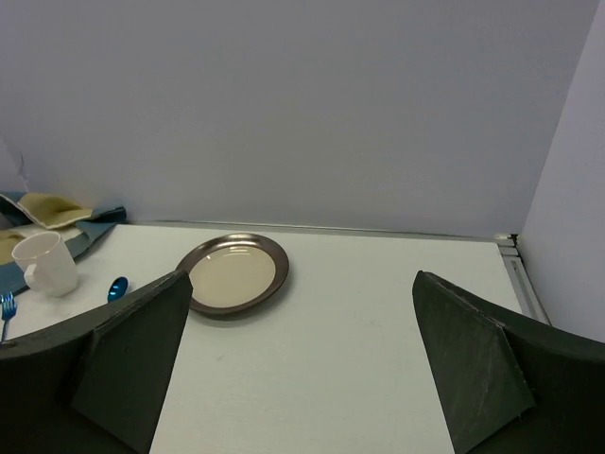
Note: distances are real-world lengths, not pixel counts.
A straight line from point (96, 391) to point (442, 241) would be 0.772 metres long.
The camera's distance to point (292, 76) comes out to 0.669 metres.
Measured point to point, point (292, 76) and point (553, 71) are 0.427 metres apart.
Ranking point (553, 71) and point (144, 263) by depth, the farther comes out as point (144, 263).
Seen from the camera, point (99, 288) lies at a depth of 0.740 metres.
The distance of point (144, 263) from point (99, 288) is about 0.098 metres.
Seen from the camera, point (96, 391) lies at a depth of 0.083 metres.
